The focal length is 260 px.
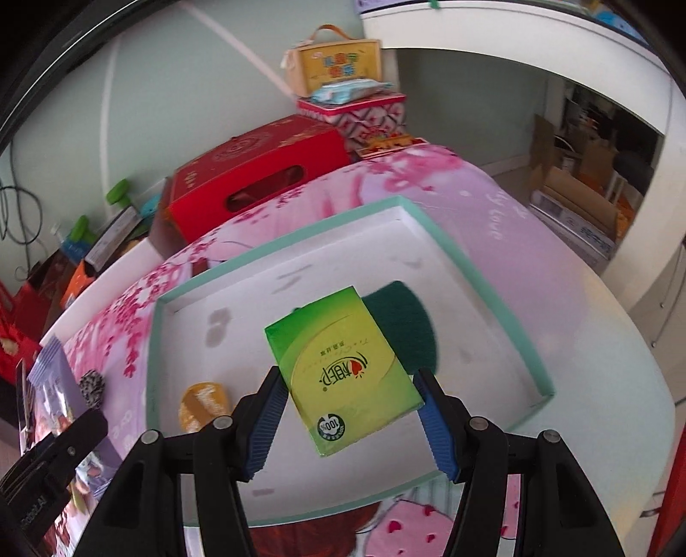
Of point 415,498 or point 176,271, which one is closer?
point 415,498

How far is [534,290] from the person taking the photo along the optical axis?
0.196 metres

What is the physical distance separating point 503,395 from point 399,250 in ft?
0.527

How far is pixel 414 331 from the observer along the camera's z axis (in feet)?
0.540

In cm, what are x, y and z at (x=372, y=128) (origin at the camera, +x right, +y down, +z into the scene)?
(5.5, -38.0, 48.4)

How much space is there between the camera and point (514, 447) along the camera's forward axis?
2.53 inches

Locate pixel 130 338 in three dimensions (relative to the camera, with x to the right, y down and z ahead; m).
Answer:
(-0.279, 0.047, 0.252)

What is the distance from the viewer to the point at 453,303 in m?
0.205

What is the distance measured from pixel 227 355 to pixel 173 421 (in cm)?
8.6

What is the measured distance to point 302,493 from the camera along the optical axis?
0.143m

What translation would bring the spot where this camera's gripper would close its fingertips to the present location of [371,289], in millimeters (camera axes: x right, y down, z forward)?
(20, -48, 99)

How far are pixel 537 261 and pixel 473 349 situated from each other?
128mm

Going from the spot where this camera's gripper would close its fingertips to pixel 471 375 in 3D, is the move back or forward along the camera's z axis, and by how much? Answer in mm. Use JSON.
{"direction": "forward", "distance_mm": 41}

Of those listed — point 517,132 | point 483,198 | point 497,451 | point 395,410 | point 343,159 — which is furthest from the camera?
point 517,132

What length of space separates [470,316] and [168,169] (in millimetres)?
707

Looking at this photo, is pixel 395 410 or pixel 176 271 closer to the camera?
pixel 395 410

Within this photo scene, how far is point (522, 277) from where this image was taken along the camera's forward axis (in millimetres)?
206

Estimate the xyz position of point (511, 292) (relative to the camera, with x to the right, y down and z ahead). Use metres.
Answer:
(0.144, -0.008, 0.200)

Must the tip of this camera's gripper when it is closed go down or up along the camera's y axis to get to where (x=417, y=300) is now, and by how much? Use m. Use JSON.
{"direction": "up", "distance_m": 0.038}

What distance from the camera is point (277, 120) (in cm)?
53.3

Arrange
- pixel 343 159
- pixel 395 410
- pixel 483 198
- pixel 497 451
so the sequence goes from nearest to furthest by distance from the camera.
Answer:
pixel 497 451 < pixel 395 410 < pixel 483 198 < pixel 343 159

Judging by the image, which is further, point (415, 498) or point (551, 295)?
point (551, 295)

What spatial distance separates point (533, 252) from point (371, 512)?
0.895 ft

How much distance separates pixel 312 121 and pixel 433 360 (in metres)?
0.543

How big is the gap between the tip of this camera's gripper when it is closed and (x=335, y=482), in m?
0.085

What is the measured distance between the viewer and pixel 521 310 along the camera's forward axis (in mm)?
189

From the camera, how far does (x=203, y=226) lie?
1.287ft
